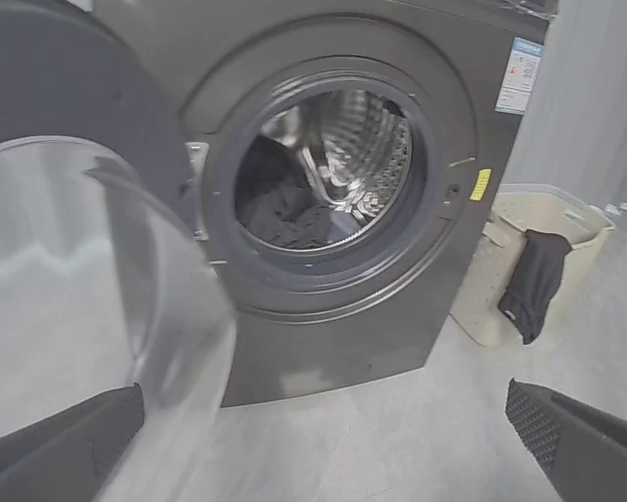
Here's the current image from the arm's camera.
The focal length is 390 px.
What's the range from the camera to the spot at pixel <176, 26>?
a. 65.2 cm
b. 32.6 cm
b
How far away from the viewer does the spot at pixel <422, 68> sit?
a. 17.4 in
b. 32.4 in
a
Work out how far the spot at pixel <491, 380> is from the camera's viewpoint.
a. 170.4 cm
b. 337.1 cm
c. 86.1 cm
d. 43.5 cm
c
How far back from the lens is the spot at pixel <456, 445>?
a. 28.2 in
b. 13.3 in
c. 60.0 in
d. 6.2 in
a
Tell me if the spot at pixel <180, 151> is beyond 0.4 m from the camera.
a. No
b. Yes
a
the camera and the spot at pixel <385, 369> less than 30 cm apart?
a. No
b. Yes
a
